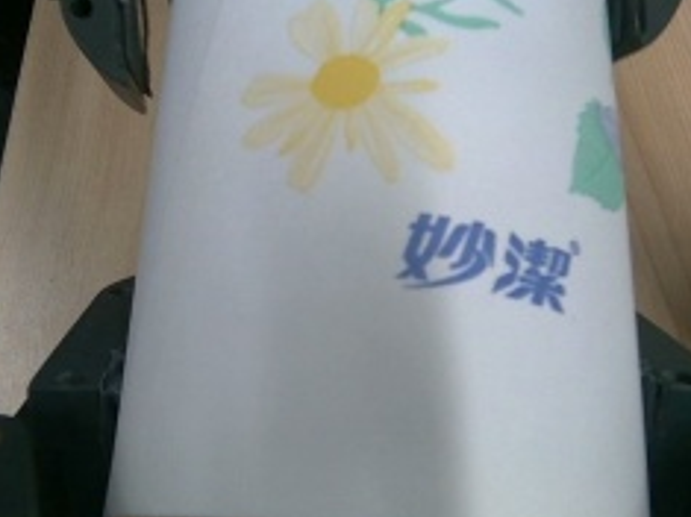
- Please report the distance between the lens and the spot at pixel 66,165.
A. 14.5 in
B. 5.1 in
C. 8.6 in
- C
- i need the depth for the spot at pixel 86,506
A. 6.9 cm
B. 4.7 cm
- A
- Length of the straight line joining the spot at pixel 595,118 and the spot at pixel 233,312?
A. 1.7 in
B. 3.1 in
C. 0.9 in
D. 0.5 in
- A
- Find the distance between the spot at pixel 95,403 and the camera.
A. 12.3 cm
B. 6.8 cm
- B
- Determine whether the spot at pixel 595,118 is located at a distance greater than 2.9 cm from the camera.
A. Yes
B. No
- A
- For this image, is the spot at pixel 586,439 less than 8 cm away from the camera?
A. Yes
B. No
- A
